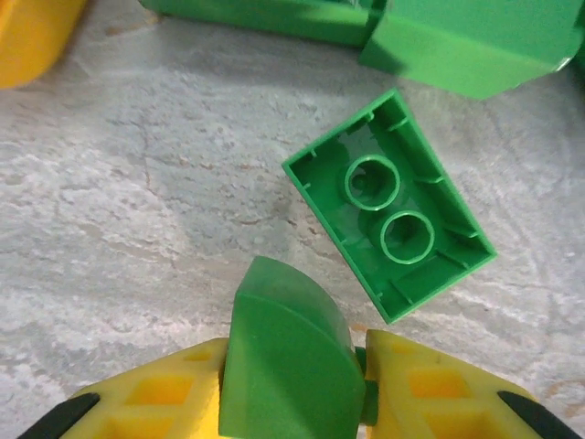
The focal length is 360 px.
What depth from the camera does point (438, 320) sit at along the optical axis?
0.11 metres

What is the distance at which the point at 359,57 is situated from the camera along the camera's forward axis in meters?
0.10

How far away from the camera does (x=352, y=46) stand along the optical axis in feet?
0.33

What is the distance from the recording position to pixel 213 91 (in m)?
0.10

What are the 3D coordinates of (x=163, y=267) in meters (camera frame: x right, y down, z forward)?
(-0.040, 0.015, 0.110)

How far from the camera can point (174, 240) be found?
0.11 metres

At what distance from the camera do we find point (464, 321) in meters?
0.11

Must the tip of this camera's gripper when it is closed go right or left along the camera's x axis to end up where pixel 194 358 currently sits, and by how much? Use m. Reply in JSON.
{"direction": "left", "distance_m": 0.023}

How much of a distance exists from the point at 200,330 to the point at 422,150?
84mm

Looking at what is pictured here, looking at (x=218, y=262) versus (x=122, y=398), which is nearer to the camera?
(x=122, y=398)

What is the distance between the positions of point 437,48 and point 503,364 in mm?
98

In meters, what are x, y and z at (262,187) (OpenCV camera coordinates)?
(-0.009, -0.010, 0.107)

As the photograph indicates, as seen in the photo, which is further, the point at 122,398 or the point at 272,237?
the point at 272,237

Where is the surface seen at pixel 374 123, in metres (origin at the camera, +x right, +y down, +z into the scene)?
(0.023, -0.028, 0.101)

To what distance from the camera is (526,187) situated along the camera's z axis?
107 millimetres

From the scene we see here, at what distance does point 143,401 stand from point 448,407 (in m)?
0.05

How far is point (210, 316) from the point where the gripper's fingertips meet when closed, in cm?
3.3

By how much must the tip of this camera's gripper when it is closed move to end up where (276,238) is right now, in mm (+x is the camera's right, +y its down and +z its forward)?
(-6, -30, 16)

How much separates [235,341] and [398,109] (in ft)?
0.21

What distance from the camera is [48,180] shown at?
10.7 cm

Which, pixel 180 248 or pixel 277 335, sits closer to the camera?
pixel 277 335

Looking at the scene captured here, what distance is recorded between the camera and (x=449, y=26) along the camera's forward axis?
0.07 meters

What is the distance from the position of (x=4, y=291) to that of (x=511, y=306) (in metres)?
0.16

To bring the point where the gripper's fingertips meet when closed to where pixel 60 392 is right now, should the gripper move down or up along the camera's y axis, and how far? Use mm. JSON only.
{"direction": "down", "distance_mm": 21}

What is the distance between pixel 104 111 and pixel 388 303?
3.87 inches
